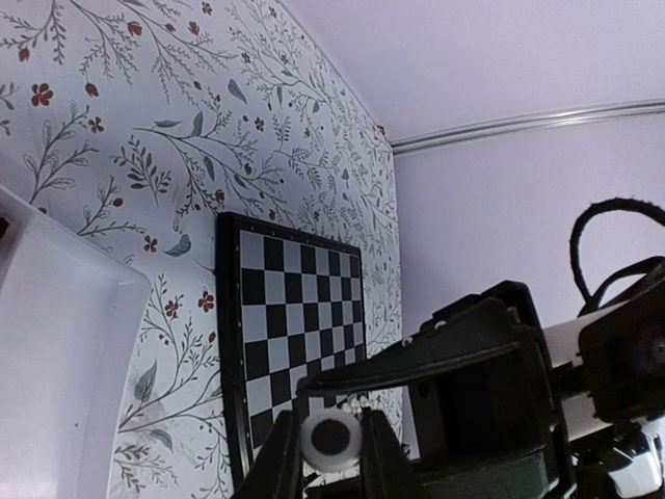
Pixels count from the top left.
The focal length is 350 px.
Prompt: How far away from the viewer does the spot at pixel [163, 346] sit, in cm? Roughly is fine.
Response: The z-distance from the camera to the spot at pixel [163, 346] is 23 cm.

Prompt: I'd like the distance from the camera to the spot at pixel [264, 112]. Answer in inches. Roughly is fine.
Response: Relative to the camera, the spot at pixel [264, 112] sits at a depth of 15 in.

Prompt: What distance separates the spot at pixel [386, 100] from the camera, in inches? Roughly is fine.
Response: The depth of the spot at pixel [386, 100] is 28 in.

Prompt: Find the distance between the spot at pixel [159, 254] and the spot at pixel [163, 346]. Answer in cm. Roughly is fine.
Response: The direct distance between the spot at pixel [159, 254] and the spot at pixel [163, 346] works out to 7 cm.

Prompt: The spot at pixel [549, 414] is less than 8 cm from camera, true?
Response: no

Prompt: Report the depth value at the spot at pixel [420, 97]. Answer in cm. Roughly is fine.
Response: In this image, the depth of the spot at pixel [420, 97] is roughly 70 cm.

